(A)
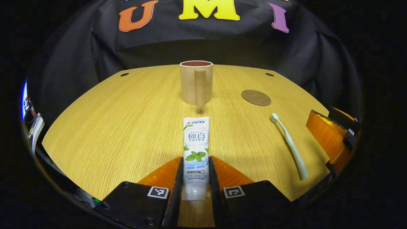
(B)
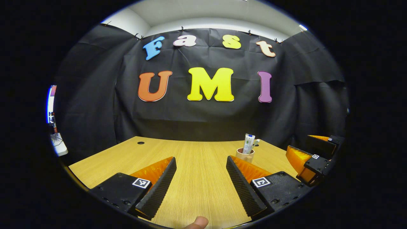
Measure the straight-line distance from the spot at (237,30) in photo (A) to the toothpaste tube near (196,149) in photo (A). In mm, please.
673 mm.
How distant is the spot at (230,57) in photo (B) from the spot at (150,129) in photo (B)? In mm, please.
720 mm.
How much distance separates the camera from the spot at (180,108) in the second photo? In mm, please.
557 mm.
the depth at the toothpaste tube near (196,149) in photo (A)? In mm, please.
137 mm.
